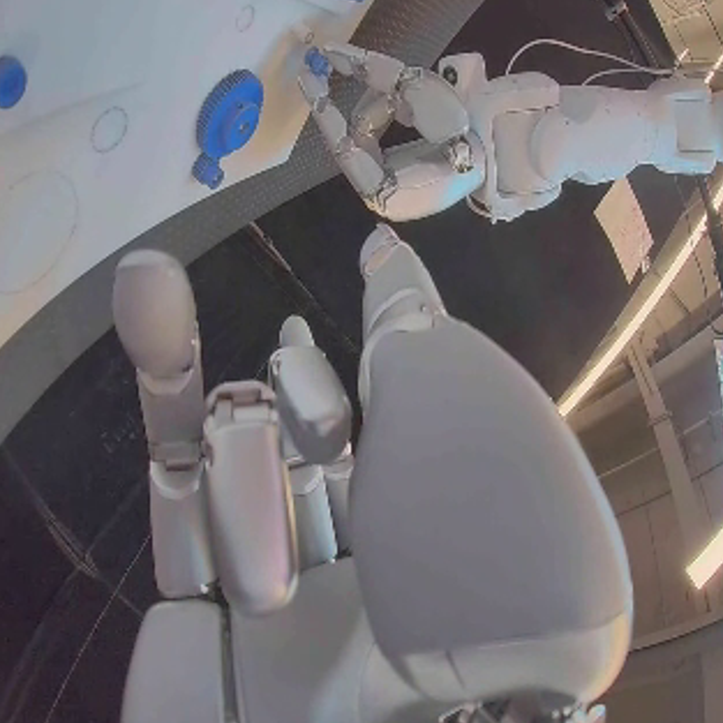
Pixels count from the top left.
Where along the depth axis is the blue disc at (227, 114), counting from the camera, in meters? The camera is 0.19 m from the blue disc at (227, 114).
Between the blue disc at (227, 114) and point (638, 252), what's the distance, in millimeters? Somewhere around 1417 mm.
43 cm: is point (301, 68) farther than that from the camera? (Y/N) N.
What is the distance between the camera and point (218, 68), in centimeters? About 16 cm.
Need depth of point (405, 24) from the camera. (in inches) Looks like 13 in.
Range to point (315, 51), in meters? It's about 0.22 m away.
